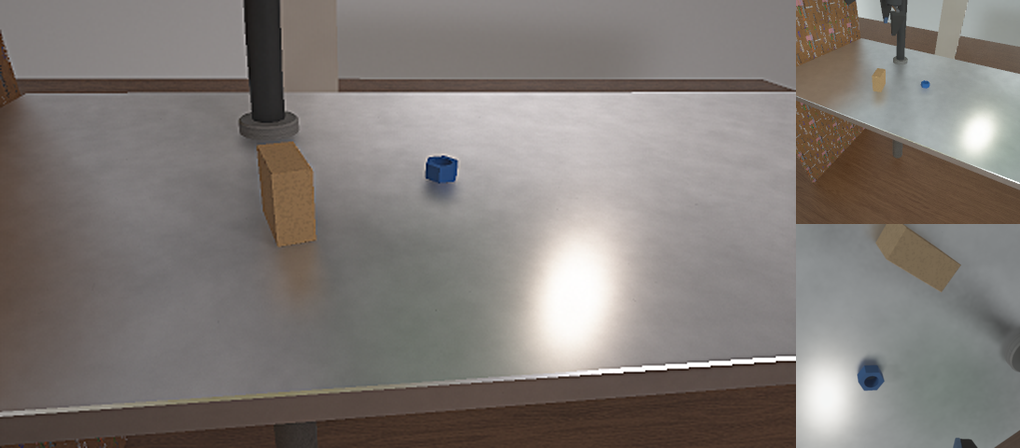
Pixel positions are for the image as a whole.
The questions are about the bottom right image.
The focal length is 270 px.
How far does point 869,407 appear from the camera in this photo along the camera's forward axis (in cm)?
50.9

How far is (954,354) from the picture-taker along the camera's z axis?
19.41 inches

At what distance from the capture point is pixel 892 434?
0.566 meters

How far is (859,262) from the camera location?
364 mm

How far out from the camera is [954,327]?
0.461 metres

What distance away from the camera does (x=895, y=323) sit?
42.8 centimetres

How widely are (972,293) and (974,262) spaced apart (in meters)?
0.050

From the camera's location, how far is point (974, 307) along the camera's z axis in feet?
1.478

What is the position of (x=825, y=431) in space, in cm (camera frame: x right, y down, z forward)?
(-15.7, 18.2, 51.3)

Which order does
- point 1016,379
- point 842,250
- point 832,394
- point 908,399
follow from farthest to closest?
1. point 1016,379
2. point 908,399
3. point 832,394
4. point 842,250

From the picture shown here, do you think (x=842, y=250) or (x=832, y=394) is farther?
(x=832, y=394)

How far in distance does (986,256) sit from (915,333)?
15.9 centimetres

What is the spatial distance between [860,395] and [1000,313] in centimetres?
28.2

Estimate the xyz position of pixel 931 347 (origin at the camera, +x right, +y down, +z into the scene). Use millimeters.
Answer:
(40, 20, 471)

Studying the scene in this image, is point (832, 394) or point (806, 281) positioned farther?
point (832, 394)

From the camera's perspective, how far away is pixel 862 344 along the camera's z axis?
433 mm

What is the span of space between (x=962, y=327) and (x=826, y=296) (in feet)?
0.749
